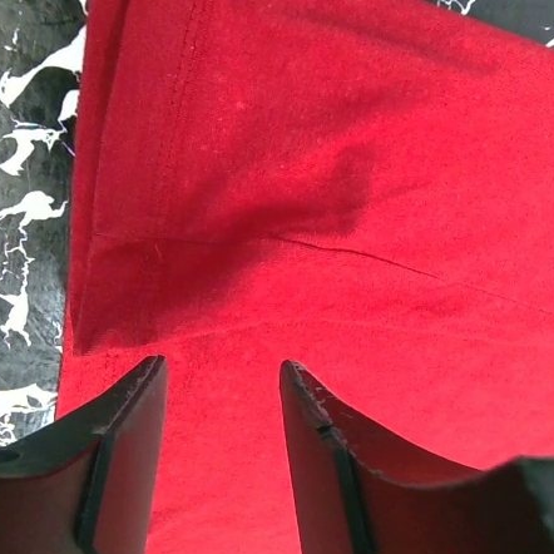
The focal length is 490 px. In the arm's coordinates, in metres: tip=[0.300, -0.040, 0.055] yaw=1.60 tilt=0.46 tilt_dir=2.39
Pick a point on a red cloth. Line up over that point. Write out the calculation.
Red cloth: pixel (370, 191)
Where the gripper would land: (193, 315)
Offset right in the image: about 0.070 m
Offset up in the image: about 0.038 m
Image right, in the arm's axes = (cos(yaw), sin(yaw)) = (cos(1.60), sin(1.60)) = (-0.029, 1.000)
Image up, in the arm's axes = (-sin(yaw), cos(yaw)) = (-1.000, -0.029)
Move = offset right * image right + offset up * image up = 0.070 * (-0.029, 1.000) + 0.038 * (-1.000, -0.029) = (-0.040, 0.069) m
Target = tip + move = (0.300, -0.040) + (-0.040, 0.069) = (0.260, 0.029) m
Distance to move = sqrt((-0.040)^2 + 0.069^2) = 0.080 m
Lined up before the move (within 0.02 m)? 0.080 >= 0.02, so no
